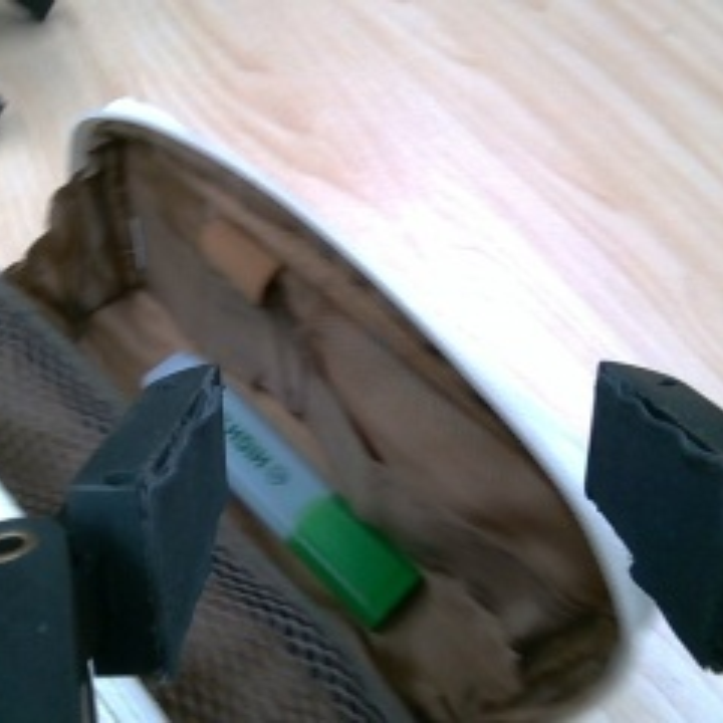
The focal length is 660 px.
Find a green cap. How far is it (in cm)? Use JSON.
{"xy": [317, 522], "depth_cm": 21.6}
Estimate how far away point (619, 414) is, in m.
0.090
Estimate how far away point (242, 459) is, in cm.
23.0
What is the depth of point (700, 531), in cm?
7.3
